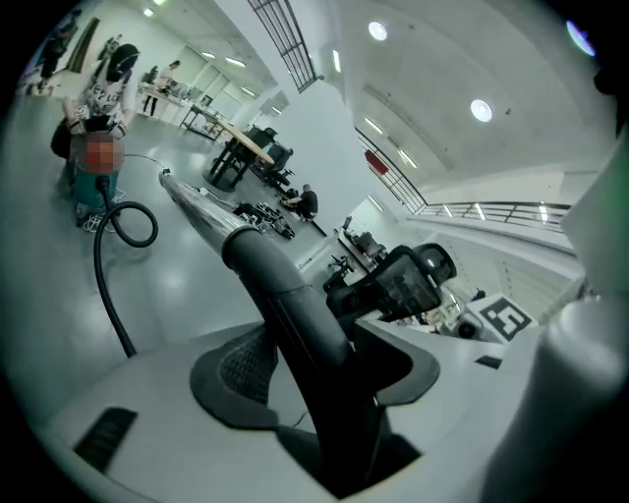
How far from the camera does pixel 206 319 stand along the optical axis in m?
0.728

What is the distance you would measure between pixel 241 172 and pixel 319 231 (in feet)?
9.417

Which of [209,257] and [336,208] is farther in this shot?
[336,208]

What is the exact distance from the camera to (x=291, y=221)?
10.435 feet

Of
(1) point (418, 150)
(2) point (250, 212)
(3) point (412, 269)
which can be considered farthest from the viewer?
(1) point (418, 150)

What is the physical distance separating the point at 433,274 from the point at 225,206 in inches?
82.99

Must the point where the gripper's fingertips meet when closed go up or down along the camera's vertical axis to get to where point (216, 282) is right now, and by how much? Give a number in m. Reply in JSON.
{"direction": "down", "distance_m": 0.195}

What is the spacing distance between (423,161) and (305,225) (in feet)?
23.957

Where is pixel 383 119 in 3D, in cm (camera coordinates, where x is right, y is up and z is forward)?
(347.9, 648.9, 564.5)

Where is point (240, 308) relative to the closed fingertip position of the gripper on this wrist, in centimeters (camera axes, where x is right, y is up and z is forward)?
(-54.2, -38.5, 85.5)

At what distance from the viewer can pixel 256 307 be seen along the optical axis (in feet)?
3.519

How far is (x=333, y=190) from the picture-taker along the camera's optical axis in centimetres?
424.4

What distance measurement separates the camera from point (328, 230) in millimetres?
4618

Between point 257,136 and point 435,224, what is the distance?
15.476 ft

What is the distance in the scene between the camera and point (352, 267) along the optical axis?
108.7 cm

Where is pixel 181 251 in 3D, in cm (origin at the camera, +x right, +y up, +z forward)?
(-95.6, -2.6, 86.0)

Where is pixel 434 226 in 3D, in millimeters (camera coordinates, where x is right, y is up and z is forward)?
(3140, 575, 3236)

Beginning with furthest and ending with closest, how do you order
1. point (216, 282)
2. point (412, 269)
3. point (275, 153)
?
point (275, 153) → point (216, 282) → point (412, 269)

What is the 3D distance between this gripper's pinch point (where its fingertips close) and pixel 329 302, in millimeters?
934

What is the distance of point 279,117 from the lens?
142.16 inches

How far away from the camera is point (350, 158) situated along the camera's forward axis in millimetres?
3949

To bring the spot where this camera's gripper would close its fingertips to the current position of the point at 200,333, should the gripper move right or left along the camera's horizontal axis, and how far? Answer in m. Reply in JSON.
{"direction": "left", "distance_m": 0.644}

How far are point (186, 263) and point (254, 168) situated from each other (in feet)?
12.084

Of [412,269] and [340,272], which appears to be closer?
[412,269]

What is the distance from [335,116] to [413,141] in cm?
469.3

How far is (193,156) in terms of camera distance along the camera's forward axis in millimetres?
1762

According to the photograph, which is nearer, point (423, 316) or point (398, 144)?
point (423, 316)
